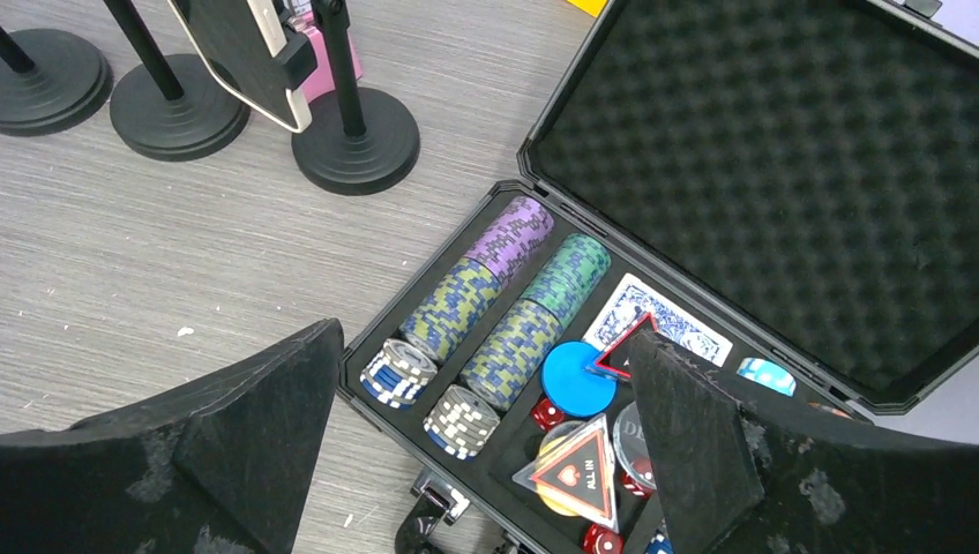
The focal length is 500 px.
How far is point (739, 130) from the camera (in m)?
0.354
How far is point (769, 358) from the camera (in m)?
0.359
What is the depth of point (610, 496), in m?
0.310
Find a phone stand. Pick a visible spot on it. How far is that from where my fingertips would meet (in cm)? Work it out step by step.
Where the fingertips would meet: at (481, 335), depth ≈ 14.9 cm
Phone stand: at (178, 115), depth ≈ 42.3 cm
Forward = object depth - fingertip depth = 42.3 - 14.9 = 27.4 cm
Right of the fingertips ≈ -26.6 cm
Down from the fingertips ≈ -15.6 cm
Total distance = √(forward² + right² + down²) = √(27.4² + (-26.6)² + (-15.6)²) = 41.3 cm
